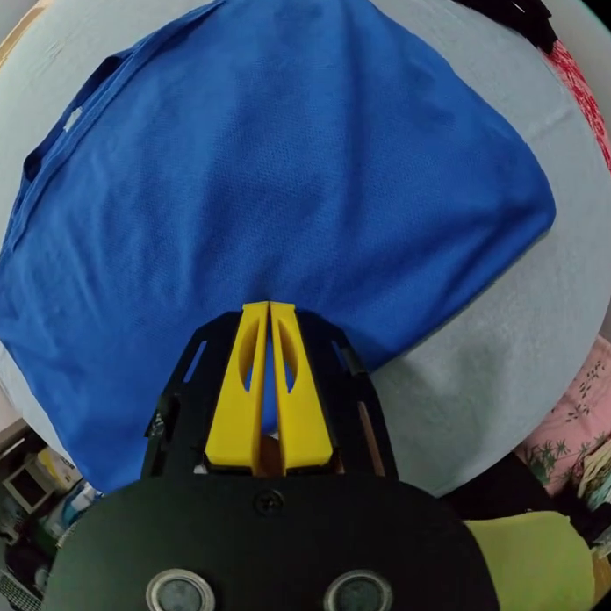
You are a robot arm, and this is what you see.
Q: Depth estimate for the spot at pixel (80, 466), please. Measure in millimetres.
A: 250mm, roughly.
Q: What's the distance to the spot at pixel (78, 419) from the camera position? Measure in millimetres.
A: 238mm.
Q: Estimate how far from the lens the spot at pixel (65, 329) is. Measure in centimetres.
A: About 21.9cm from the camera.
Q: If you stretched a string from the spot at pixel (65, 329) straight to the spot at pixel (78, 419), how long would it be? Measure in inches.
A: Best guess: 5.6in.
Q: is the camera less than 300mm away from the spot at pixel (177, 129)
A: Yes
